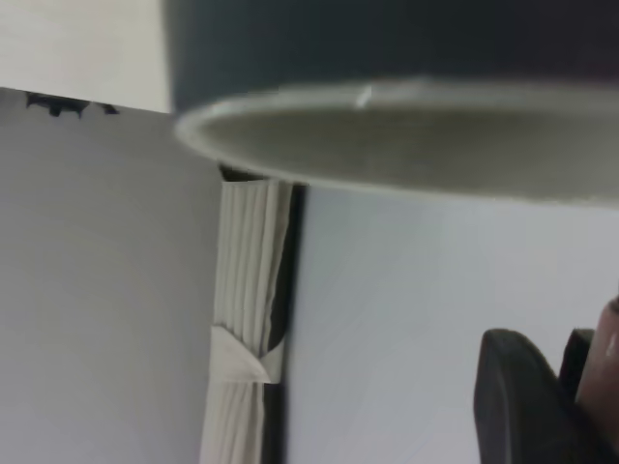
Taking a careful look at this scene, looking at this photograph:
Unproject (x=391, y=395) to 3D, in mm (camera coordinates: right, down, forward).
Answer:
(93, 194, 733)

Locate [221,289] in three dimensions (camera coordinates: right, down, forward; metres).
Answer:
(-0.203, 0.108, 1.263)

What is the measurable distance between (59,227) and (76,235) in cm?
3.7

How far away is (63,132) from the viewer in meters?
1.26

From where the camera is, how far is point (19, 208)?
1224mm

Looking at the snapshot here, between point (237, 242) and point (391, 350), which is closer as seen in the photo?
point (391, 350)

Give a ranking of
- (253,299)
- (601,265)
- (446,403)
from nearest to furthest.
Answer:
(601,265) → (446,403) → (253,299)

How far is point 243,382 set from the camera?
1.22m

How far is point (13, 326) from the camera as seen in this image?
1232 millimetres

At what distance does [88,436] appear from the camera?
50.97 inches

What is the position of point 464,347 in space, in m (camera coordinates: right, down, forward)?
(0.148, 0.109, 0.594)

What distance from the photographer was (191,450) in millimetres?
1376

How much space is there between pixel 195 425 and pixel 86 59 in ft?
3.59

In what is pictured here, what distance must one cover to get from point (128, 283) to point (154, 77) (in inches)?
35.83

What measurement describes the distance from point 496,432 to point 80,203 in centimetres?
127.6

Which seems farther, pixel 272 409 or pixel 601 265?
pixel 272 409

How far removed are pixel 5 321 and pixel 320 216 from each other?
70.5 centimetres

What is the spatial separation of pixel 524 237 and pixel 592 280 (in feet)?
0.29

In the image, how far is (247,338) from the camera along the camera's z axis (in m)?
1.21

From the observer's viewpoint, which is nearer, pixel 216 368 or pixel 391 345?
pixel 391 345

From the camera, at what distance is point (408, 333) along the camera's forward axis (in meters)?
0.70

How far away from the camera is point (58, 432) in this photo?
49.95 inches

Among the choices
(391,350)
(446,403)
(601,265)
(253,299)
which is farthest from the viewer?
(253,299)
